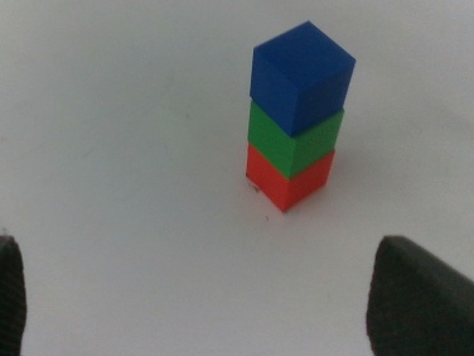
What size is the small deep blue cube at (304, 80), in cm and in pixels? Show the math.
Real size ≈ 7.2 cm
Edges: (266, 42), (336, 112)
Size in pixels = sqrt((336 - 266)^2 + (112 - 42)^2) = 99 px
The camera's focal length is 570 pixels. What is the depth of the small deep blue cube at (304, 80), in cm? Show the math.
Depth = focal length * real size / size in pixels = 570 * 7.2 / 99 = 41.5 cm
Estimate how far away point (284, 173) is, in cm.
44.6
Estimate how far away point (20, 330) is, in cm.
11.4
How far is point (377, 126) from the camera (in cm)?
53.4
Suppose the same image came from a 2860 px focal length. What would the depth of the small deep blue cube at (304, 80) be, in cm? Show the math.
Depth = focal length * real size / size in pixels = 2860 * 7.2 / 99 = 208.0 cm
